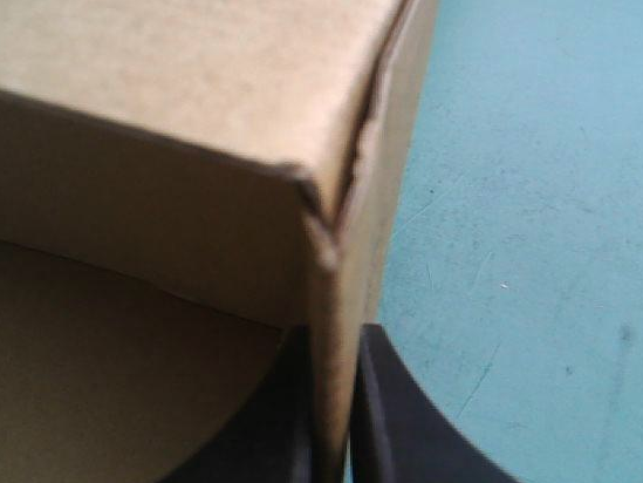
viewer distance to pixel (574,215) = 0.32 metres
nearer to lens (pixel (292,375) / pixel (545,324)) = pixel (292,375)
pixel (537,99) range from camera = 0.38 metres
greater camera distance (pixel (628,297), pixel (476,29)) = pixel (476,29)
